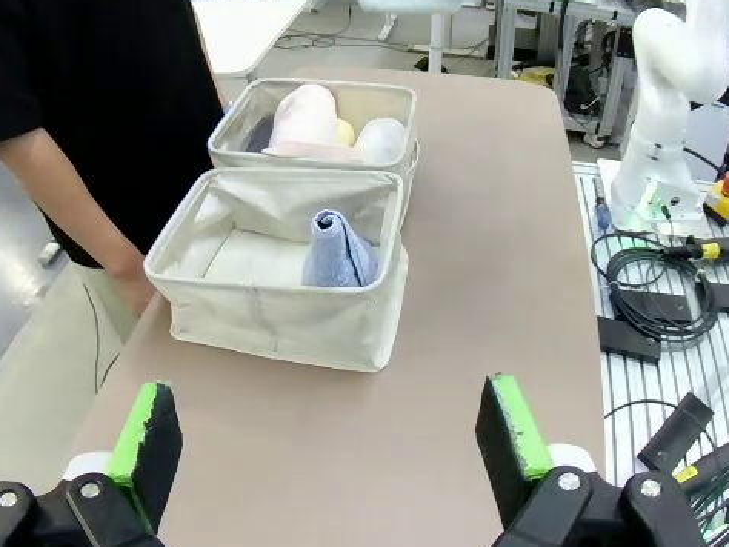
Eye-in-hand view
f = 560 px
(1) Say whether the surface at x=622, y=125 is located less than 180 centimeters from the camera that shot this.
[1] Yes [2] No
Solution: [2] No
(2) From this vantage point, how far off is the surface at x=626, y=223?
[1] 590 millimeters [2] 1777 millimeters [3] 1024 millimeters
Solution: [3] 1024 millimeters
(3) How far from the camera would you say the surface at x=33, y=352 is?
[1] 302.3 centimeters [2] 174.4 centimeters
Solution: [2] 174.4 centimeters
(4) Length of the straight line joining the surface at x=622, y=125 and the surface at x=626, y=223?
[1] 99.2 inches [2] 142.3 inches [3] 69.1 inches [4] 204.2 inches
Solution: [3] 69.1 inches
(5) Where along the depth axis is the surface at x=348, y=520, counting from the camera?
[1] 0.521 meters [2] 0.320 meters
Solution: [1] 0.521 meters
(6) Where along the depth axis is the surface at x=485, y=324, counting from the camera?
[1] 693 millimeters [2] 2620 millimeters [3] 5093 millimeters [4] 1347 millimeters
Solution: [1] 693 millimeters
